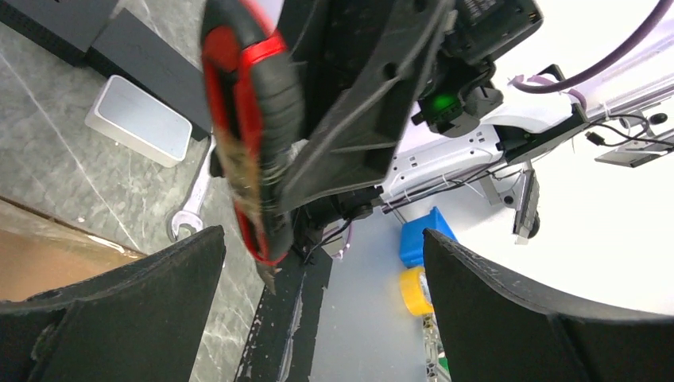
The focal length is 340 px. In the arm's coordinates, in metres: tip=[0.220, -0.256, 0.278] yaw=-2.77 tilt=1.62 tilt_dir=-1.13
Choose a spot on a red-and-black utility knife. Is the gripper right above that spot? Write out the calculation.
Red-and-black utility knife: at (253, 89)
Going straight down, the gripper lands at: (68, 356)
Error right in the image ≈ -0.064 m (as if seen from straight overhead; perspective puts the point's pixel right of the landing spot)
Error up in the image ≈ 0.004 m
Image right, in the arm's axes = (cos(yaw), sin(yaw)) = (cos(-2.77), sin(-2.77)) = (-0.932, -0.363)
Image up, in the arm's axes = (-sin(yaw), cos(yaw)) = (0.363, -0.932)
Move = error right · image right + error up · image up = -0.064 · (-0.932, -0.363) + 0.004 · (0.363, -0.932) = (0.061, 0.020) m
New position = tip + move = (0.220, -0.256) + (0.061, 0.020) = (0.281, -0.236) m
Length of the move = √(0.061² + 0.020²) = 0.064 m
Lined up (within 0.02 m)? 0.064 ≥ 0.02, so no
